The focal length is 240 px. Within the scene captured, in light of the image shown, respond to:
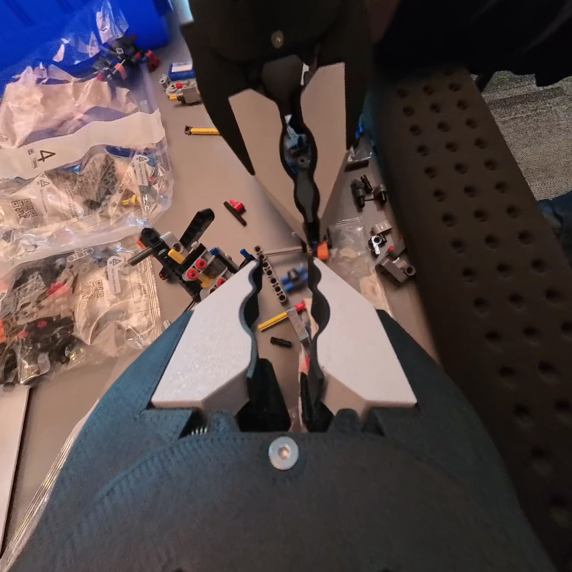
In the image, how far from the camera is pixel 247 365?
72 mm

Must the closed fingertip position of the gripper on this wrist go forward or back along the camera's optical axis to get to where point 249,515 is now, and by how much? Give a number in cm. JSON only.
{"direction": "back", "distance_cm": 11.1}

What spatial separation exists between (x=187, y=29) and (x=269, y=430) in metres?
0.233

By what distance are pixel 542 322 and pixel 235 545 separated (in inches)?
8.10

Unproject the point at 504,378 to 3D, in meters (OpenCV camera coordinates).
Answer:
(0.133, 0.056, 0.146)

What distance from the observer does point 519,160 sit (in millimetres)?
981

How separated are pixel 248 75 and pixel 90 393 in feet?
0.817

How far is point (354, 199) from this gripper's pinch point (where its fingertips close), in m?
0.108

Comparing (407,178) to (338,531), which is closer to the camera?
(338,531)

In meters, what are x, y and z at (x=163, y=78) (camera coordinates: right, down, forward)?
(-0.145, -0.245, 0.283)

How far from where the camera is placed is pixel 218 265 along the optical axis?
15.4 centimetres

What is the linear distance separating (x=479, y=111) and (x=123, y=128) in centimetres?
34.1

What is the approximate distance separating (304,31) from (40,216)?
27.9 cm

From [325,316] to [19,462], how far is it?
269 mm

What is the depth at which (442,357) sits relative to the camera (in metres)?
0.163

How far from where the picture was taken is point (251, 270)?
119mm

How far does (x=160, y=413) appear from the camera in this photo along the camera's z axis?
60 millimetres

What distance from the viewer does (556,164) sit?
3.131ft

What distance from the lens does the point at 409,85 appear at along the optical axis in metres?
0.217

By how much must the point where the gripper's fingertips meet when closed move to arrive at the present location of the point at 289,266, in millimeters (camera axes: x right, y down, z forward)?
(3, -1, 53)

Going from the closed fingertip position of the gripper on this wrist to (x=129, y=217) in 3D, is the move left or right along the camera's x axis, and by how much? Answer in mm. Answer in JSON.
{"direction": "left", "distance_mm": 149}

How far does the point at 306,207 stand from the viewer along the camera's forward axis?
0.216m

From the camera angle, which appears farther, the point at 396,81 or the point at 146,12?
the point at 146,12

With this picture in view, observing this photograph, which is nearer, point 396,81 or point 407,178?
point 407,178

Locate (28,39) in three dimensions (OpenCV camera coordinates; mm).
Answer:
(-291, -279, 271)

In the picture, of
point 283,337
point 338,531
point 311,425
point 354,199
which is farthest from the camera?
point 354,199

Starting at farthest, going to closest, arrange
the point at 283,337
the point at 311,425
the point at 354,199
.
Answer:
the point at 354,199 > the point at 283,337 > the point at 311,425
